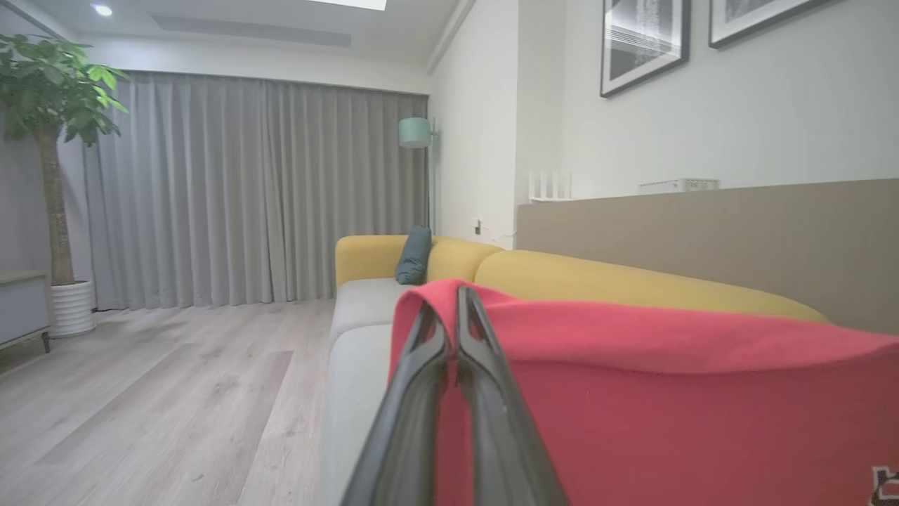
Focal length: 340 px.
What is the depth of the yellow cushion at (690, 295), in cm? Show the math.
Actual size: about 106.5 cm
Opposite edges: (478, 269), (817, 311)
Size in the image = sqrt((817 - 478)^2 + (311 - 269)^2) = 342 px
Distance = focal length * actual size / size in the image = 340 * 106.5 / 342 = 105.9 cm
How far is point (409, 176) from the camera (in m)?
3.619
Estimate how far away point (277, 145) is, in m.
3.250
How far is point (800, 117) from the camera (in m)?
0.856
